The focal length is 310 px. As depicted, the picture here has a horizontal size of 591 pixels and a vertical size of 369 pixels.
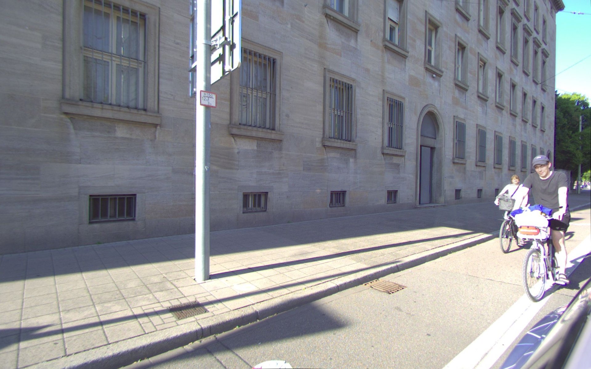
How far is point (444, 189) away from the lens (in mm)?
15421

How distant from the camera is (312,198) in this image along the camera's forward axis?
31.3ft

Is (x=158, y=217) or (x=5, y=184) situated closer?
(x=5, y=184)

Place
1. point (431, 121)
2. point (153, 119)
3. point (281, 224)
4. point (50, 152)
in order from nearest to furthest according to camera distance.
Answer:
point (50, 152)
point (153, 119)
point (281, 224)
point (431, 121)

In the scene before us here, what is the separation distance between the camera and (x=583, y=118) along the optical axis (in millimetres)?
43617

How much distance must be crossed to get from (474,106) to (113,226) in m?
19.2

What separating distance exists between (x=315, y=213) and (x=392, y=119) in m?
6.17

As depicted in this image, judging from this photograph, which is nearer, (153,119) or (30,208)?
(30,208)

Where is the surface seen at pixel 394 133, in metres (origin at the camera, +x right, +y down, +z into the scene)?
(4.40, -1.94, 13.05)

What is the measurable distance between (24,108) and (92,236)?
2399mm

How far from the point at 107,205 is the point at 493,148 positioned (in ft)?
73.2

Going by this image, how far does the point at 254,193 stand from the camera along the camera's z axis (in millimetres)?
8329

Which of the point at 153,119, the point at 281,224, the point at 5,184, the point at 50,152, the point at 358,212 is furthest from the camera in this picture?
the point at 358,212

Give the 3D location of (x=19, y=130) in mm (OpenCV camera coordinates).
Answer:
(-4540, -807, 5108)

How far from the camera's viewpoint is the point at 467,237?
7771 millimetres

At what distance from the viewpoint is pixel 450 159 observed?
1595cm

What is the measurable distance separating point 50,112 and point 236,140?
12.2 feet

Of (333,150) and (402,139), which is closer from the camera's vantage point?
(333,150)

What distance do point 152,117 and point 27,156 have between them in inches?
85.5

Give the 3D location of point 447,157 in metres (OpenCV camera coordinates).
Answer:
(7.98, -1.17, 15.63)

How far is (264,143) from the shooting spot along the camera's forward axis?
8.32 meters

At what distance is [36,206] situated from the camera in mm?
5263

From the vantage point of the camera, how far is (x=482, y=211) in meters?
13.3
